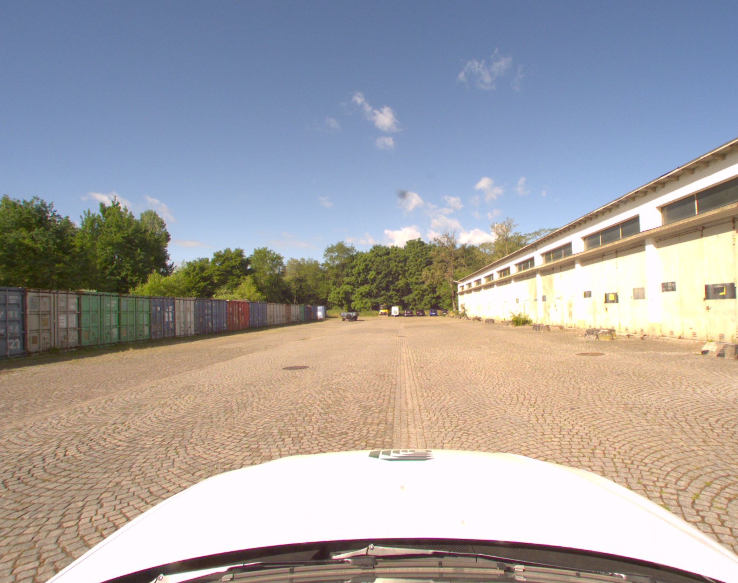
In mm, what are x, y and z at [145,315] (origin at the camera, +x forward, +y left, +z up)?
(22345, 12248, -1382)

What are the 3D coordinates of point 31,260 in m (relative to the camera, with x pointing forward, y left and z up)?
(39.38, 31.88, 2.85)

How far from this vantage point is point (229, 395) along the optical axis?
25.1 ft

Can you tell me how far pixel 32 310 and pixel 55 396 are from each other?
9333 millimetres

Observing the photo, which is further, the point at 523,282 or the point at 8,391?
the point at 523,282

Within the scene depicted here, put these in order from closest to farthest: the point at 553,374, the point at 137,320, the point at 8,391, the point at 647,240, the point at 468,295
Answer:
the point at 553,374, the point at 8,391, the point at 647,240, the point at 137,320, the point at 468,295

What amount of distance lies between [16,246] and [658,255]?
154 ft

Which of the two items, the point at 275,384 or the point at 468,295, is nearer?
the point at 275,384

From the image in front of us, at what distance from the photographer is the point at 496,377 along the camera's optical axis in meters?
8.01

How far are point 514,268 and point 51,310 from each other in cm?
2922

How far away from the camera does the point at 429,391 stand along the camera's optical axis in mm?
7000

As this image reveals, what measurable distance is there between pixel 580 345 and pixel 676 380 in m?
6.43

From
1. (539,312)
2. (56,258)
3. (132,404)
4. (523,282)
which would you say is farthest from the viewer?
(56,258)

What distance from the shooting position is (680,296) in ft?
41.4

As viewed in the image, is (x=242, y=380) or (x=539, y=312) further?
(x=539, y=312)

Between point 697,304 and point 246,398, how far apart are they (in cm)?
1388

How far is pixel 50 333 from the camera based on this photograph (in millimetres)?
16254

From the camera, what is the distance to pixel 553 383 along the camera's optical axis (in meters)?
6.85

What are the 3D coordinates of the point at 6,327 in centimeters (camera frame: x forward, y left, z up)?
(1464, 1275, -129)

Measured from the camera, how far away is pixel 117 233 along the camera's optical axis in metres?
48.2

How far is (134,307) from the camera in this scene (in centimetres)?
2131

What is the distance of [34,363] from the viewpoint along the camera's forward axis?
14686 millimetres

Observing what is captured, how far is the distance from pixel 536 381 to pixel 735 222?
877 cm
